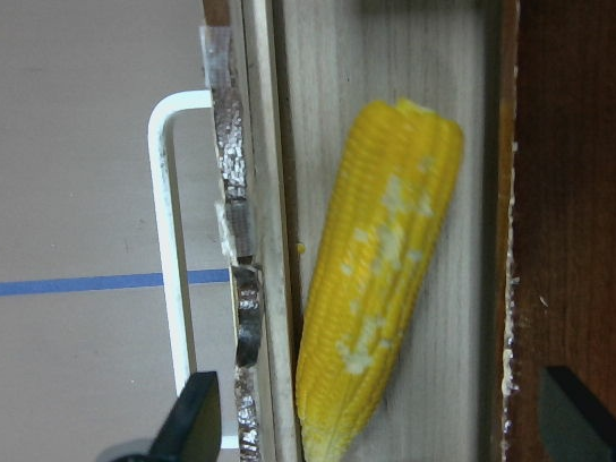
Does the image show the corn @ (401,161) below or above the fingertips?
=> Above.
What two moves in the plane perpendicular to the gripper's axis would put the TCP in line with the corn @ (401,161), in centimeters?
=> Right 1.3 cm; up 6.4 cm.
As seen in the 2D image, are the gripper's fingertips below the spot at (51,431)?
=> No.
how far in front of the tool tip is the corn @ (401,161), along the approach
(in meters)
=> About 0.054 m.
